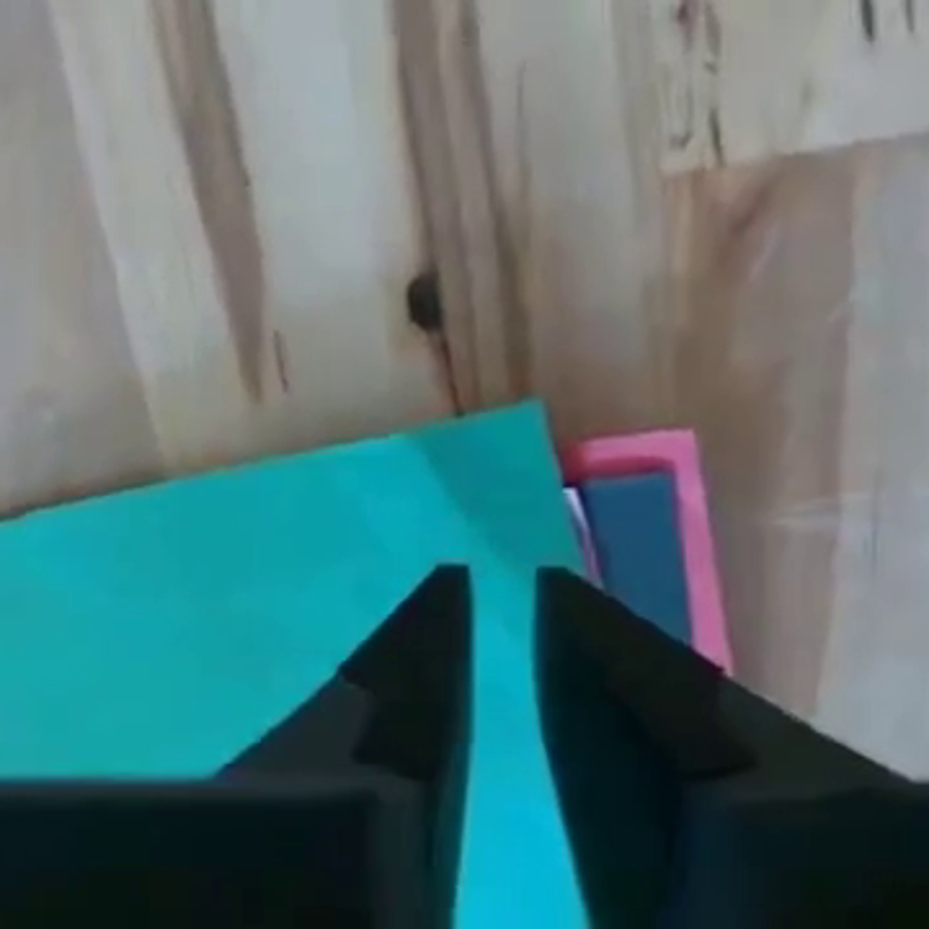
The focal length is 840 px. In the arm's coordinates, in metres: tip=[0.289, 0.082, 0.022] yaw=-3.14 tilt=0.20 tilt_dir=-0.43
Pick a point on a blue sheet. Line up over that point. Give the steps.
Blue sheet: pixel (638, 548)
Going straight down, the gripper lands at: (532, 534)
Offset right in the picture ≈ 0.017 m
Offset up in the picture ≈ -0.002 m
Picture right, in the arm's axes = (cos(yaw), sin(yaw)) = (cos(-3.14), sin(-3.14)) = (-1.000, -0.002)
Picture up, in the arm's axes = (-sin(yaw), cos(yaw)) = (0.002, -1.000)
Move = offset right * picture right + offset up * picture up = 0.017 * (-1.000, -0.002) + (-0.002) * (0.002, -1.000) = (-0.017, 0.002) m
New position = tip + move = (0.289, 0.082) + (-0.017, 0.002) = (0.272, 0.084) m
Distance to move = sqrt((-0.017)^2 + 0.002^2) = 0.017 m
Lined up before the move (within 0.02 m)? 0.017 < 0.02, so yes
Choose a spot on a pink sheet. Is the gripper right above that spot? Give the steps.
Pink sheet: pixel (698, 538)
Going straight down, the gripper lands at: (532, 534)
Offset right in the picture ≈ 0.026 m
Offset up in the picture ≈ 0.000 m
Picture right, in the arm's axes = (cos(yaw), sin(yaw)) = (cos(-3.14), sin(-3.14)) = (-1.000, -0.002)
Picture up, in the arm's axes = (-sin(yaw), cos(yaw)) = (0.002, -1.000)
Move = offset right * picture right + offset up * picture up = 0.026 * (-1.000, -0.002) + 0.000 * (0.002, -1.000) = (-0.026, 0.000) m
New position = tip + move = (0.289, 0.082) + (-0.026, 0.000) = (0.263, 0.082) m
Distance to move = sqrt((-0.026)^2 + 0.000^2) = 0.026 m
Lined up (within 0.02 m)? 0.026 >= 0.02, so no
